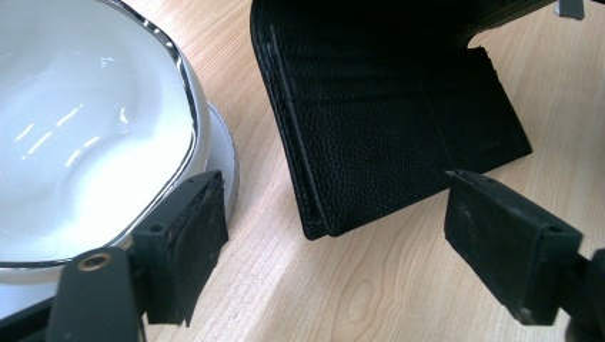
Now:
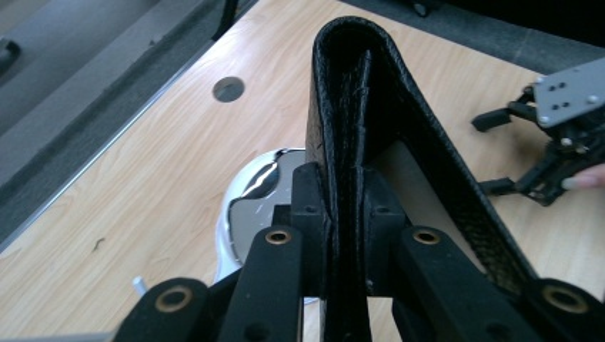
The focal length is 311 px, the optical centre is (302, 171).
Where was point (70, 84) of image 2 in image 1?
out of view
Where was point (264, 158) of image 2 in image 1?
out of view
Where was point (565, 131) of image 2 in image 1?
out of view
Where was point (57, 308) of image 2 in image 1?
out of view
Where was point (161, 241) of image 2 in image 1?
out of view
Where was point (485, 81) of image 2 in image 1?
out of view
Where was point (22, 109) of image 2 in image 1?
out of view
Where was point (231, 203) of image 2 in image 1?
out of view
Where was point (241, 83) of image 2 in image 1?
out of view
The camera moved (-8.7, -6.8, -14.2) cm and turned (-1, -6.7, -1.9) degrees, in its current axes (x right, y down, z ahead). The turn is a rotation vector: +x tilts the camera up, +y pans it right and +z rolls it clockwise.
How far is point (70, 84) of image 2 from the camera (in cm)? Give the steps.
In image 1: out of view, so can't triangulate
Estimated depth ≈ 133.0 cm
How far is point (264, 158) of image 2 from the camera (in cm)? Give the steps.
In image 1: out of view, so can't triangulate
Estimated depth ≈ 28.0 cm
